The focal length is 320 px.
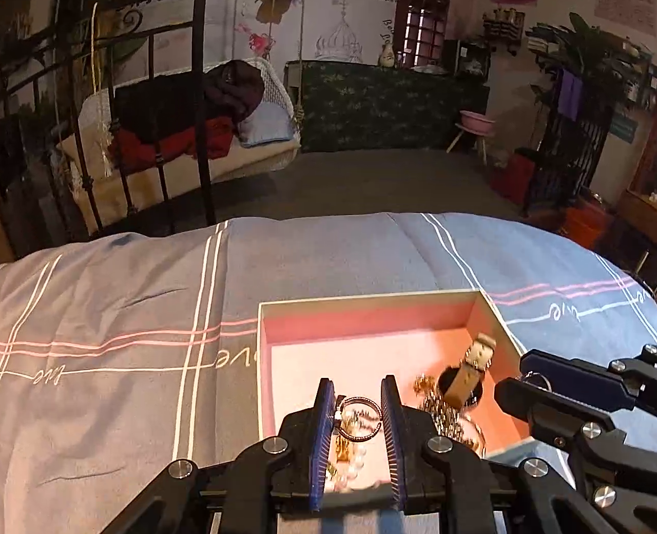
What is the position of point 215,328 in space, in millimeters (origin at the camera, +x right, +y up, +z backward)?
(-113, -58, -296)

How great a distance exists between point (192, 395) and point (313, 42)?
2.775 metres

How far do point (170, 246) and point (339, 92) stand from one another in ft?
7.097

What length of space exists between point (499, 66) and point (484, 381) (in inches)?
133.47

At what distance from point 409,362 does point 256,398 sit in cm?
13.3

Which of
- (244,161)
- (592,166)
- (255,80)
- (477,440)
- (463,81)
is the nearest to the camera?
(477,440)

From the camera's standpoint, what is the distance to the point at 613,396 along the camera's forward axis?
0.081 metres

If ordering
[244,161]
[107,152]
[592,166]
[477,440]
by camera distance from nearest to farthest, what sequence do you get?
[477,440]
[107,152]
[244,161]
[592,166]

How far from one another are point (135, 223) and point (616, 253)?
2.811 metres

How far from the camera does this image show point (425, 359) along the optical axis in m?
0.260

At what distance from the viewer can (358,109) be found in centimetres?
225.0

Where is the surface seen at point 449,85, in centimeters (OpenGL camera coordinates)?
(103.6, 169.4, -238.1)

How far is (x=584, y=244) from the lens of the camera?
59.77 inches

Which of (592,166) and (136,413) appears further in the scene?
(592,166)

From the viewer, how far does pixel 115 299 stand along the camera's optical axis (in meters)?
0.324

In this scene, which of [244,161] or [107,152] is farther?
[244,161]

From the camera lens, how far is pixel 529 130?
7.367 feet

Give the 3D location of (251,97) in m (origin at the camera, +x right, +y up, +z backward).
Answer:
(-0.412, 0.889, -1.442)

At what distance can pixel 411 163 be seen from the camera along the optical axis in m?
2.285

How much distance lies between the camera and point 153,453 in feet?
0.614

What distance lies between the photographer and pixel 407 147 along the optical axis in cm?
259.8

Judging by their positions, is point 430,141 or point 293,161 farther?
point 430,141

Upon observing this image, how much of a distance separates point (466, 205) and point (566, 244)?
4.702 ft
